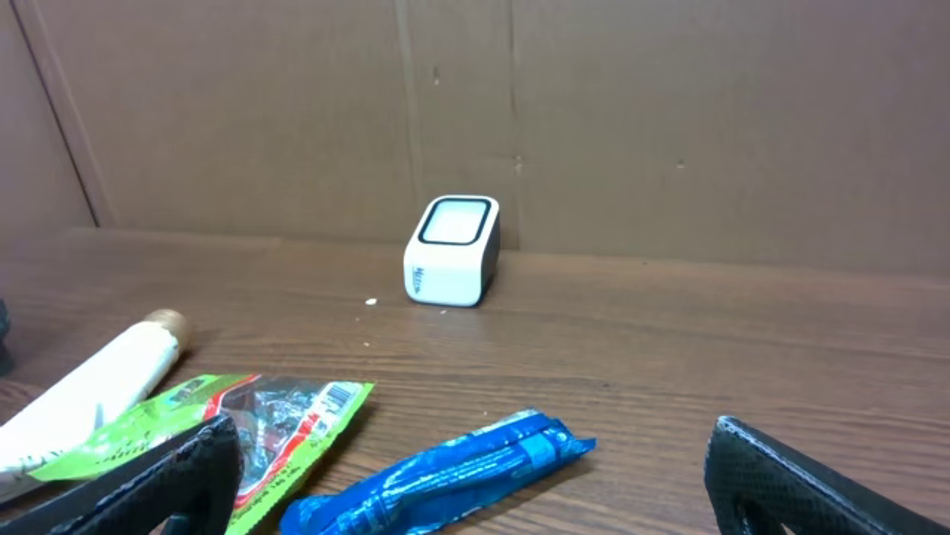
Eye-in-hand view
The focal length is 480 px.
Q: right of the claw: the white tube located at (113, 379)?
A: No.
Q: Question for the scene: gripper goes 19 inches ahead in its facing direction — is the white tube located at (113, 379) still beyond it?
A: No.
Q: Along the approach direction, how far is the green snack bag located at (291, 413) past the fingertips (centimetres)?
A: About 19.9 centimetres, forward only.
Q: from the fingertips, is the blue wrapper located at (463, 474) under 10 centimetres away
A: No.
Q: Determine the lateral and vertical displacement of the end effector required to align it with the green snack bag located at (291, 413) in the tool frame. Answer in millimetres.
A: Move the gripper 131 millimetres left and 171 millimetres down.
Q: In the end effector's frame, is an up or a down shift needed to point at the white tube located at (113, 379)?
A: To aim directly at the white tube located at (113, 379), the end effector must shift, in its own frame, down.
